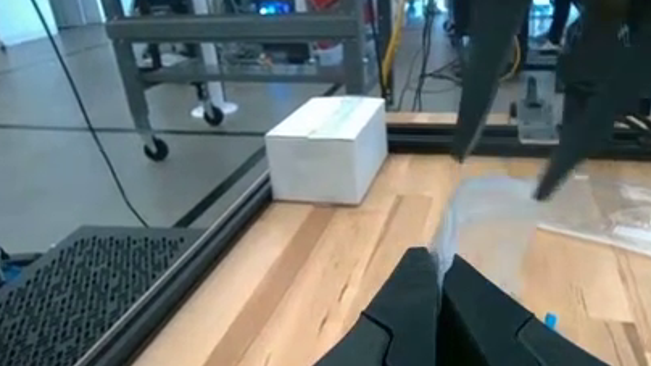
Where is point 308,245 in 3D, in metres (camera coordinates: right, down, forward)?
(-0.015, 0.062, 0.522)

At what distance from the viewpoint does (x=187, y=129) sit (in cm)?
330.9

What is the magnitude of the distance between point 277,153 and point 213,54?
294.9 cm

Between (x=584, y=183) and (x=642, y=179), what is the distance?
70 millimetres

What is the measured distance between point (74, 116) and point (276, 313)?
12.394 feet

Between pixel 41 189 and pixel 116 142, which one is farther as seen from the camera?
pixel 116 142

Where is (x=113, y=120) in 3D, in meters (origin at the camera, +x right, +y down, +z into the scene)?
(-1.334, -0.400, 3.495)

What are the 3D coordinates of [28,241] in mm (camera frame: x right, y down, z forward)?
(-1171, 231, 2209)

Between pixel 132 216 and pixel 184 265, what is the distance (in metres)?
1.958

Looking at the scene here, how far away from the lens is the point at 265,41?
2.443 m

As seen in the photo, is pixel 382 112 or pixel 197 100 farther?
pixel 197 100

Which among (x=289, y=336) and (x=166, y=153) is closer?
(x=289, y=336)

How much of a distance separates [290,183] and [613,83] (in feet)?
1.578

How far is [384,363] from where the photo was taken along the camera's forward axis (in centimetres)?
6.0

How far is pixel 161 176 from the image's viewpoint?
2666mm

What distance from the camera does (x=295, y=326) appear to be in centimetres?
41.3

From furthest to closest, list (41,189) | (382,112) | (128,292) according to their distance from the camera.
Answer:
(41,189), (128,292), (382,112)

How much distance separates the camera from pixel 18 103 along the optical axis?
425.7cm

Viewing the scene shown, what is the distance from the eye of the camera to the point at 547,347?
0.206 ft

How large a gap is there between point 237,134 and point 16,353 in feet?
8.396

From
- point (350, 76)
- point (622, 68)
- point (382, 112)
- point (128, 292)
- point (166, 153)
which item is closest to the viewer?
point (622, 68)

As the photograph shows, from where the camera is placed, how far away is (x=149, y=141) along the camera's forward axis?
290.4cm

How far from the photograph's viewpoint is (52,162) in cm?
301.8
